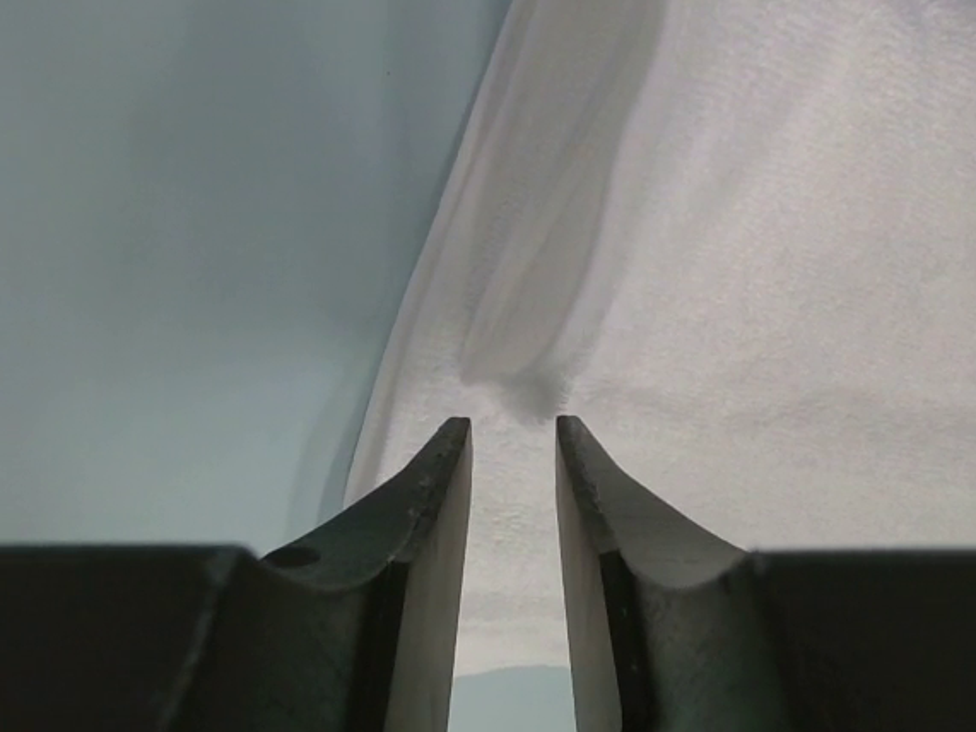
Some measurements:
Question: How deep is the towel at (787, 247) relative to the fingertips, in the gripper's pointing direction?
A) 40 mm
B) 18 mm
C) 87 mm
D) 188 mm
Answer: A

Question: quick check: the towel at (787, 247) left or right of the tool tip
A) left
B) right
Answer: B

